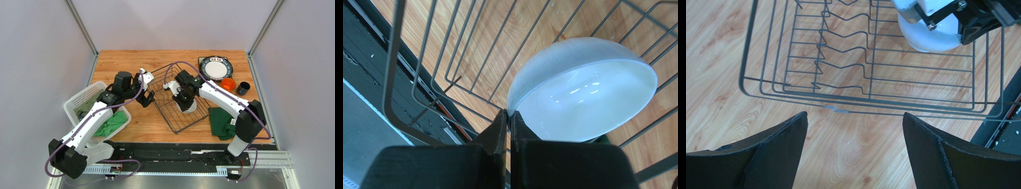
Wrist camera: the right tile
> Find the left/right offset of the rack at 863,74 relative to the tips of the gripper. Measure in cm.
right: 1.4 cm
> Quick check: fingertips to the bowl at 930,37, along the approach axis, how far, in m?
0.139 m
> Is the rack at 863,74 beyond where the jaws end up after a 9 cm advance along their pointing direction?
yes
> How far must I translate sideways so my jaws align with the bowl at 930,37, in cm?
right: 10.6 cm
